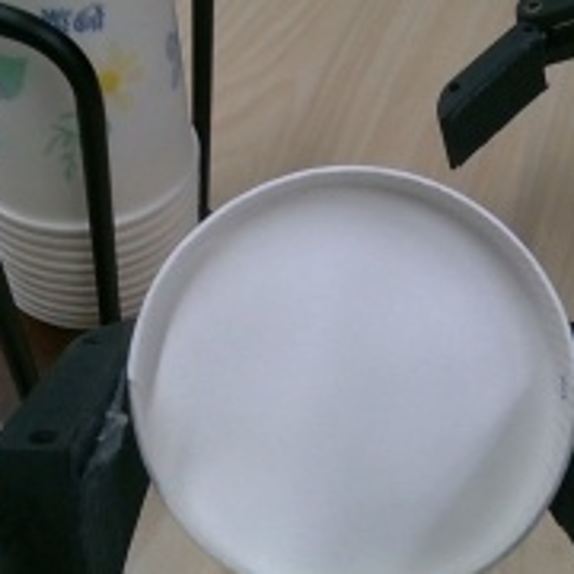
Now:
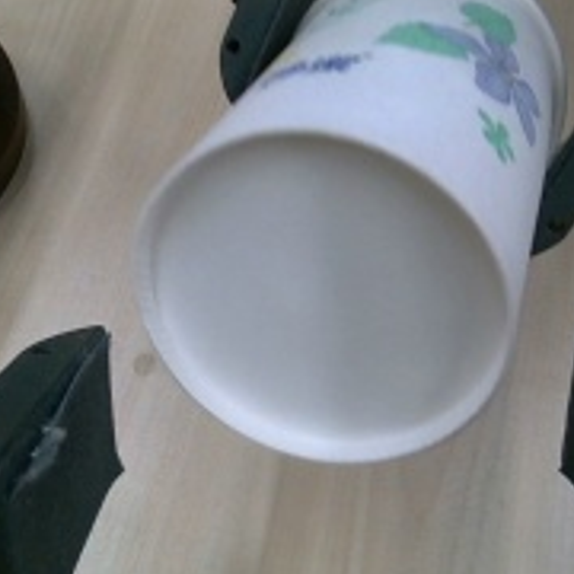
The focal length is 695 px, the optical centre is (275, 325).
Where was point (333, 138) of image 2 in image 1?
moved
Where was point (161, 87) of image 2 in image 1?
hidden
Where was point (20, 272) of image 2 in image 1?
hidden
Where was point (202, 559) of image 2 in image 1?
out of view
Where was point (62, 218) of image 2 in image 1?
hidden
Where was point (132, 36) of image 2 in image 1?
hidden
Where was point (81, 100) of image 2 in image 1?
hidden
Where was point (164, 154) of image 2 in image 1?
hidden
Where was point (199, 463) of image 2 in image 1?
out of view
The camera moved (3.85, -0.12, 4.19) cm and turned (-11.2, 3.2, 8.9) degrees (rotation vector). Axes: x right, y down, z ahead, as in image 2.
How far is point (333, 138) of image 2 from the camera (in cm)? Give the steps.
Same point in image 1: it moved, so can't triangulate
Estimated depth ≈ 8.2 cm
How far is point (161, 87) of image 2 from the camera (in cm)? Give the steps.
Same point in image 1: hidden, so can't triangulate
Estimated depth ≈ 23.2 cm
